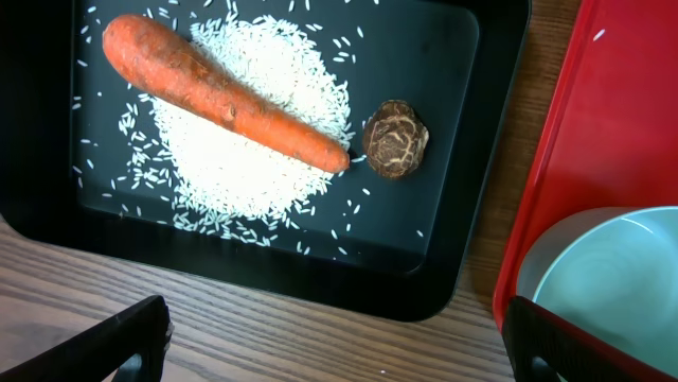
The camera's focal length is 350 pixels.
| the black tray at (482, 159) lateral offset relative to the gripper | Right 2.9 in |
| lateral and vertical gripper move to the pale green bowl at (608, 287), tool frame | Right 6.7 in, then down 3.0 in |
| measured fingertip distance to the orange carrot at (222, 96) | 5.4 in |
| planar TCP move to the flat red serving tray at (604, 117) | Right 6.0 in, then up 1.0 in |
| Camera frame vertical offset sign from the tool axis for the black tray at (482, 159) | Up |
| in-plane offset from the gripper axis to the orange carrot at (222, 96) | Left 2.4 in, then up 1.5 in |
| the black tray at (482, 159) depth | 6.9 in |
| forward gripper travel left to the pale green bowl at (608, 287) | 3.8 in |
